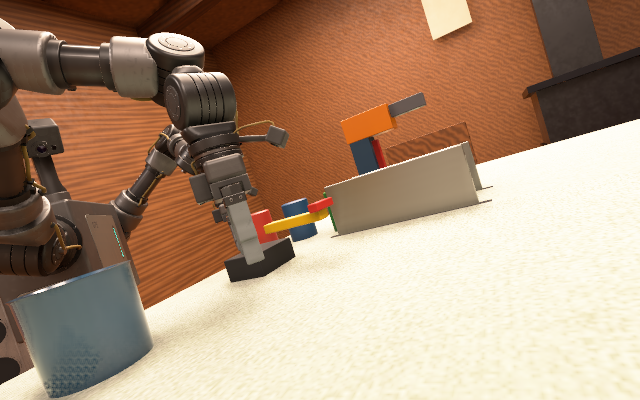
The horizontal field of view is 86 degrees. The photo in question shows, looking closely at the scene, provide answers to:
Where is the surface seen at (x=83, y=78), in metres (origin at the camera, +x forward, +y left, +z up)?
(0.450, 0.307, 0.158)

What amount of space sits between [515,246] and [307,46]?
4.00 metres

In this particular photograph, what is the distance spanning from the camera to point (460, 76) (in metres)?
3.25

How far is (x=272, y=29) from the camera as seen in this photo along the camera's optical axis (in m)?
4.04

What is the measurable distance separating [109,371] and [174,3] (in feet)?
12.31

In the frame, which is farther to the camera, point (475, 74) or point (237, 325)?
point (475, 74)

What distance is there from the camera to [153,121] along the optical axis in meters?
3.44

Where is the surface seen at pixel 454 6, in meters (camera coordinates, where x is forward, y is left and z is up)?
(3.117, -1.211, 1.742)

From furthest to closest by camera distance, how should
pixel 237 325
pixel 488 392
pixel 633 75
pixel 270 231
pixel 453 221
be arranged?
pixel 633 75, pixel 270 231, pixel 453 221, pixel 237 325, pixel 488 392

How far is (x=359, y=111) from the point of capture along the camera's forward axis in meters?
3.75

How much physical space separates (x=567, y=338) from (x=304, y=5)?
14.021ft

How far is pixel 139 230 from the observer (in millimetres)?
3028

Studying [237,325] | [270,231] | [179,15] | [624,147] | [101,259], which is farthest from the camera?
[179,15]

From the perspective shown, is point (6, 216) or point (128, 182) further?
point (128, 182)

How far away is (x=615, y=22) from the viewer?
2.70m

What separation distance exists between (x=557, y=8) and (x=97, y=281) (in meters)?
3.25

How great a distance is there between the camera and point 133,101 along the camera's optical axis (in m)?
3.30

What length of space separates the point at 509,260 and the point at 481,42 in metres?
3.47

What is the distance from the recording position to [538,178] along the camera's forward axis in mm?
581

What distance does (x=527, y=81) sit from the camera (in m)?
3.02

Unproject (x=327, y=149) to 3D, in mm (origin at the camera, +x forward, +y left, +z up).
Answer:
(4003, -87, 584)

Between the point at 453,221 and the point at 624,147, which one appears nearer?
the point at 453,221

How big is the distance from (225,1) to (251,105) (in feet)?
3.82
